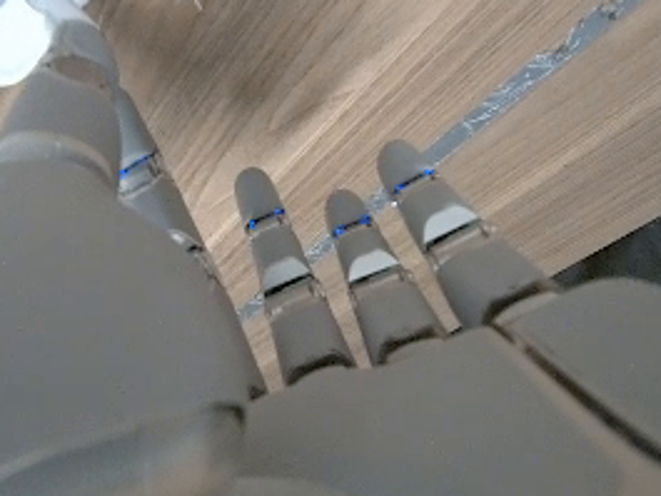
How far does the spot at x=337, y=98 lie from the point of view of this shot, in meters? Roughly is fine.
I'd say 0.25 meters.
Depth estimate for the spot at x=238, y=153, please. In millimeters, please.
That's 259 millimeters.
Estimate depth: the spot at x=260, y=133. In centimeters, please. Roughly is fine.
The depth is 25 centimeters.
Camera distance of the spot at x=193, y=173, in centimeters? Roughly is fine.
26 centimeters or so.
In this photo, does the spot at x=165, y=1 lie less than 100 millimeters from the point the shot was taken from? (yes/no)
No.
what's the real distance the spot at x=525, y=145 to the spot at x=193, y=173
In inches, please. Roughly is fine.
Around 7 inches.
